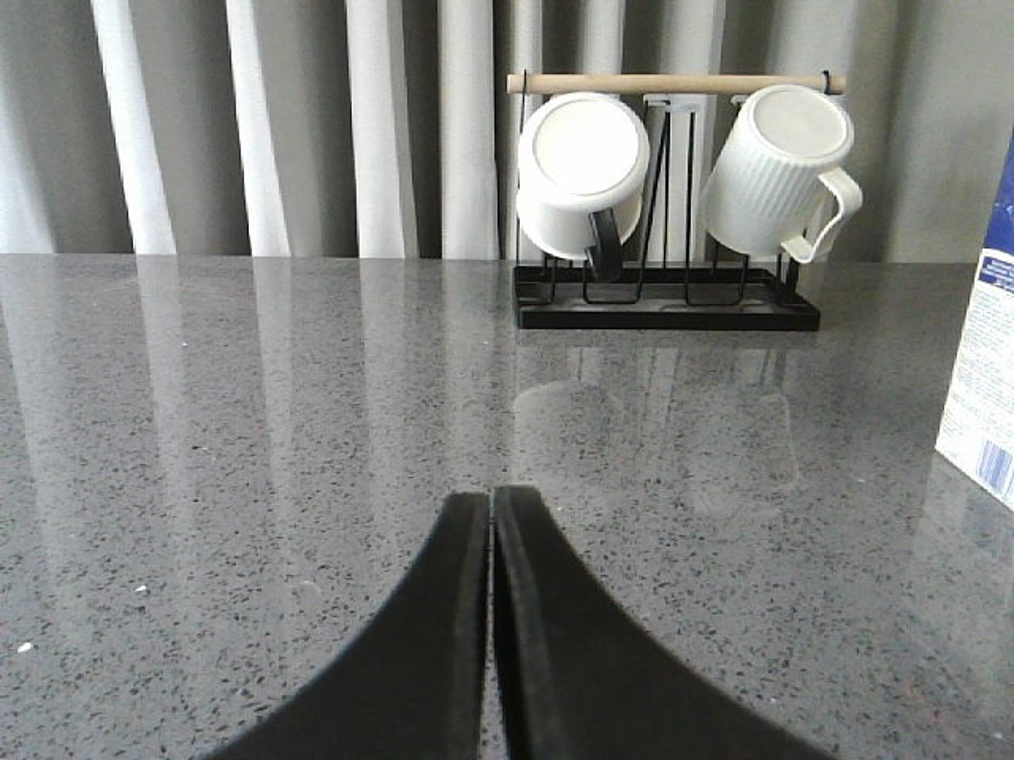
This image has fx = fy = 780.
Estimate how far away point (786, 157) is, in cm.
50.1
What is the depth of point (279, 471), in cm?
37.9
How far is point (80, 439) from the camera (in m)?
0.410
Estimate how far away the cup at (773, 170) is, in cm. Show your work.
Real size ≈ 9.6 cm
Opposite edges: (724, 147), (858, 209)
Apparent size = √((858 − 724)² + (209 − 147)²) = 148 px
Distance from the camera = focal length × real size / apparent size = 780 × 9.6 / 148 = 50.6 cm
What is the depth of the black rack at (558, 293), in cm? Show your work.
Real size ≈ 17.2 cm
Opposite edges: (666, 328), (668, 100)
Apparent size = √((668 − 666)² + (328 − 100)²) = 228 px
Distance from the camera = focal length × real size / apparent size = 780 × 17.2 / 228 = 58.8 cm
